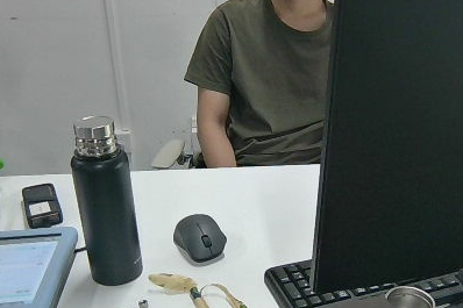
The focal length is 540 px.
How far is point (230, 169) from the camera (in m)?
1.076
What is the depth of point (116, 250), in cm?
71.6
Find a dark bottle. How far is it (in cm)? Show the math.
Position in the image: (101, 174)
Edges: (93, 117), (116, 284)
Size in pixels = √((116 - 93)² + (284 - 117)²) = 169 px
Actual size ≈ 22.9 cm
Depth = focal length × actual size / size in pixels = 540 × 22.9 / 169 = 73.2 cm
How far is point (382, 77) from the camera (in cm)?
40.9
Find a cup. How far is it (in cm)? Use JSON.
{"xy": [414, 305], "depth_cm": 64.1}
